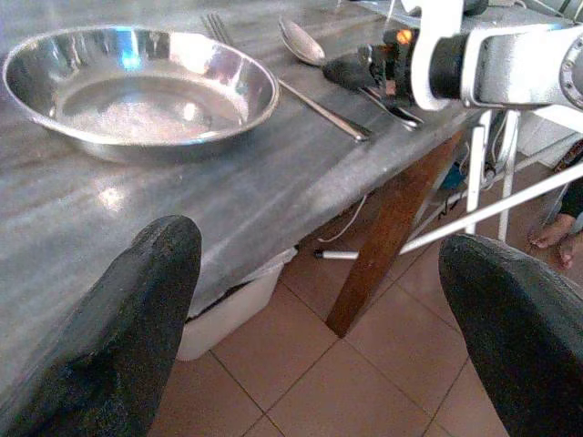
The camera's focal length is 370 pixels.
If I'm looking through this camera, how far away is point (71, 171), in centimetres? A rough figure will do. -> Point (71, 171) sits about 19 centimetres away.
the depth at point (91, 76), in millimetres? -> Somewhere near 244 millimetres.
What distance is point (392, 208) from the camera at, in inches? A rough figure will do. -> Approximately 26 inches.
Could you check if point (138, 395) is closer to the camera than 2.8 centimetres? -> No.
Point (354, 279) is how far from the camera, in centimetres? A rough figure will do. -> It's 81 centimetres away.
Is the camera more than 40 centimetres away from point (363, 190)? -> No.
